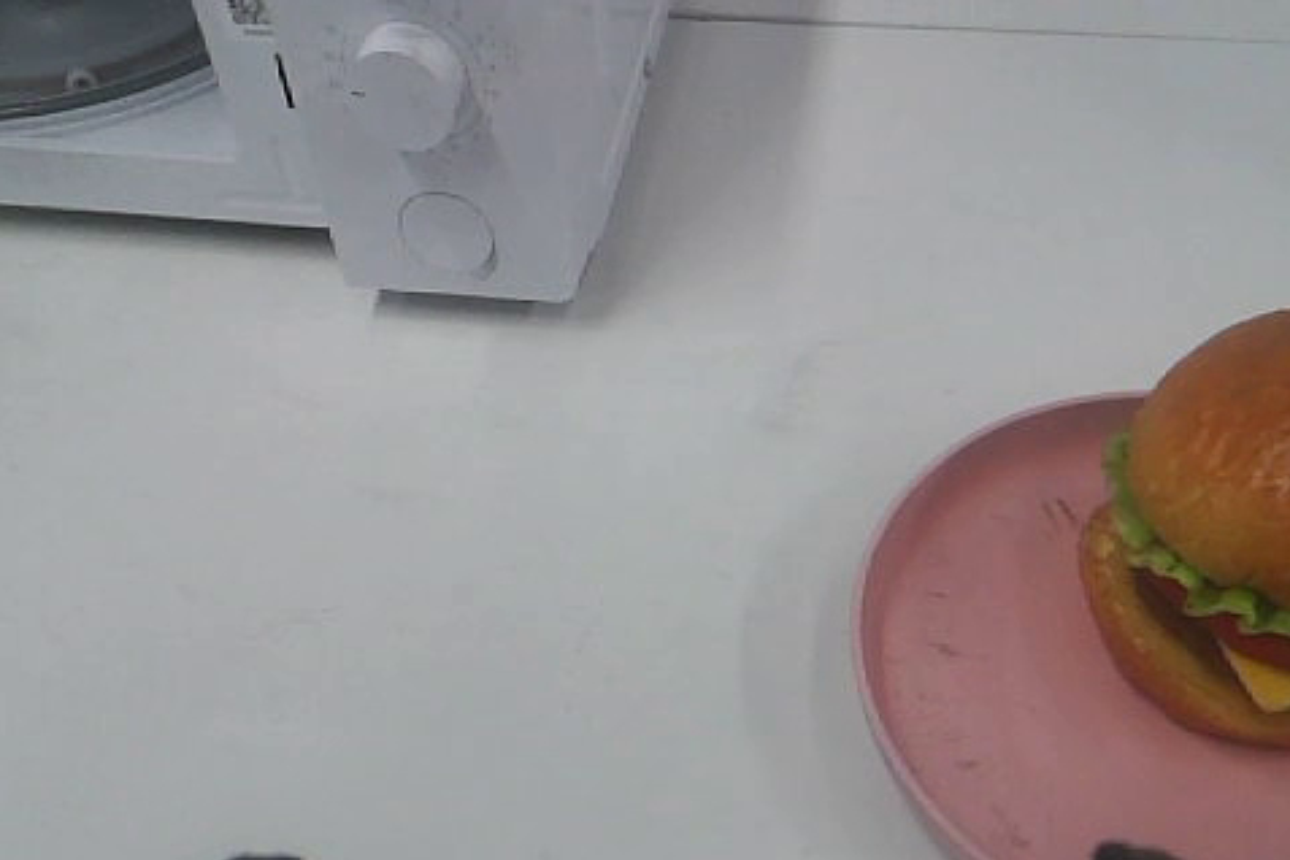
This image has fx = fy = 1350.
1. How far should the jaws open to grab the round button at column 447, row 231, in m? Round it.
0.03
